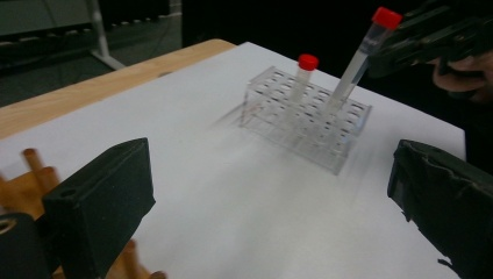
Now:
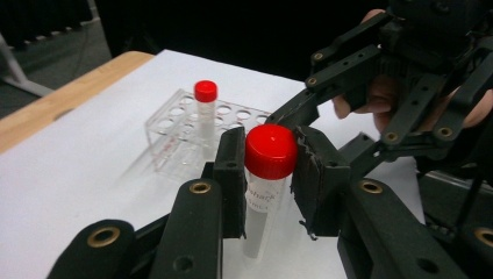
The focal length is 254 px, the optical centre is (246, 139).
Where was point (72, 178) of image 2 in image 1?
[176, 117]
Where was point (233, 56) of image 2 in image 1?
hidden
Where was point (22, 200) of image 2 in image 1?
[142, 122]
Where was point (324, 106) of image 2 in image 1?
[386, 111]
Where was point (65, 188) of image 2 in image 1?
[171, 122]
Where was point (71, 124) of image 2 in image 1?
[174, 81]
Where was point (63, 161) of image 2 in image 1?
[169, 104]
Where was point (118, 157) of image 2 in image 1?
[210, 111]
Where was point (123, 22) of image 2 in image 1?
[200, 19]
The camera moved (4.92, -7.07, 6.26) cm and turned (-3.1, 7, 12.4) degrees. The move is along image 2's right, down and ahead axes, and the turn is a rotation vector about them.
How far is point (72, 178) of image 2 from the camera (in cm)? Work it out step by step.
Same point in image 1: (176, 117)
Lens distortion: small
With the camera's turn undone = (176, 117) rotated by (3.1, -7, -12.4) degrees = (136, 122)
Disparity in x = 136 - 72 = 64 px
Pixels from centre = 136 - 246 = -110 px
Depth = (focal length * move right - pixels from centre * move ahead) / disparity = (254 * 4.92 - (-110) * 6.26) / 64 = (1249.68 - (-688.6)) / 64 = 1938.28 / 64 = 30.3 cm
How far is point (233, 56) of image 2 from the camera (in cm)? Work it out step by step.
Same point in image 1: hidden, so can't triangulate
Estimated depth ≈ 111.7 cm
